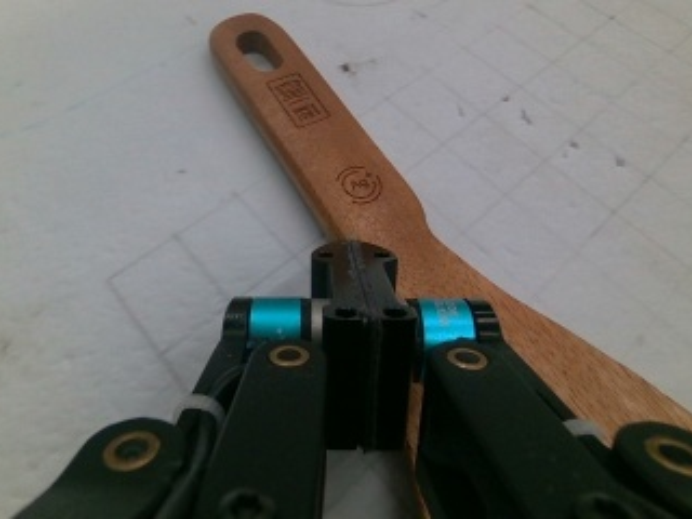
What's the camera depth reading for the spatula seen at (x=355, y=184)?
11 cm from the camera.
Say whether pixel (x=327, y=236) sits closer to the lens than pixel (x=617, y=150) does. Reply YES or NO.
YES
hey which is further back, pixel (x=111, y=336) or pixel (x=576, y=206)
Pixel (x=576, y=206) is deeper.
Measure how far pixel (x=617, y=150) and the spatula seen at (x=355, y=184) are from each other.
It comes to 9 cm.
Quick one: pixel (x=595, y=470) nearer the lens than pixel (x=336, y=472)? Reply YES or NO.
YES
Roughly how far is pixel (x=595, y=470) from pixel (x=327, y=236) in the actual scene?
Estimated: 7 cm.
